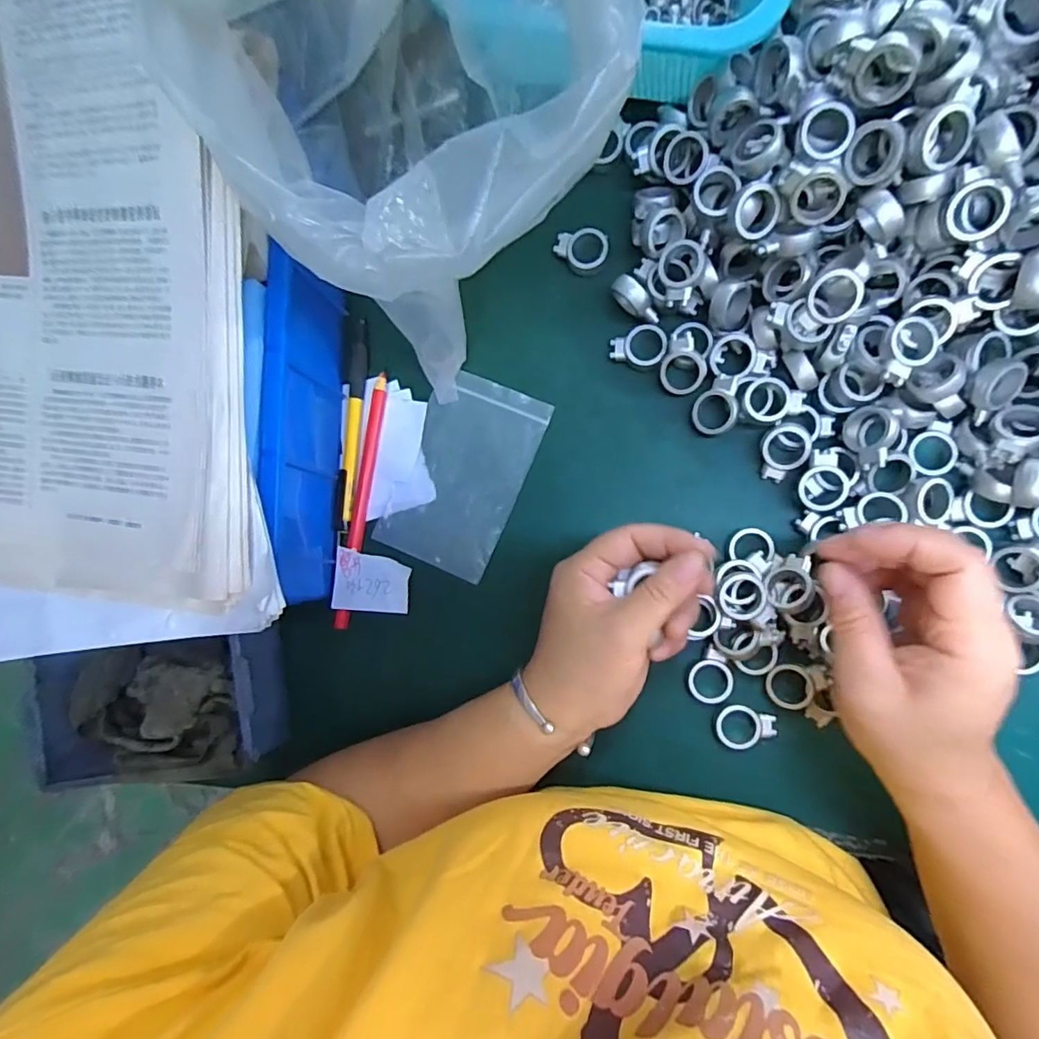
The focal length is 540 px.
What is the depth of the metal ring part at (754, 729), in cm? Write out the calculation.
Edge pixels: (713, 729), (776, 729)
Physical size across the line of sight ≈ 3.7 cm
Size in pixels = 776 - 713 = 63 px
Distance from the camera = focal length × physical size / size in pixels = 540 × 3.7 / 63 = 31.7 cm
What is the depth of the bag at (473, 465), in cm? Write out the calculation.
Edge pixels: (499, 384), (422, 562)
Physical size across the line of sight ≈ 12.6 cm
Size in pixels = √((499 - 422)² + (562 - 384)²) = 194 px
Distance from the camera = focal length × physical size / size in pixels = 540 × 12.6 / 194 = 35.1 cm
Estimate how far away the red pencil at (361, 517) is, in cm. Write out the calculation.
Edge pixels: (382, 373), (339, 629)
Physical size across the line of sight ≈ 17.2 cm
Size in pixels = √((382 - 339)² + (629 - 373)²) = 260 px
Distance from the camera = focal length × physical size / size in pixels = 540 × 17.2 / 260 = 35.7 cm
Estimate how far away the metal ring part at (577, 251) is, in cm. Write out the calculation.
Edge pixels: (552, 249), (609, 249)
Physical size across the line of sight ≈ 3.6 cm
Size in pixels = 609 - 552 = 57 px
Distance from the camera = focal length × physical size / size in pixels = 540 × 3.6 / 57 = 34.1 cm
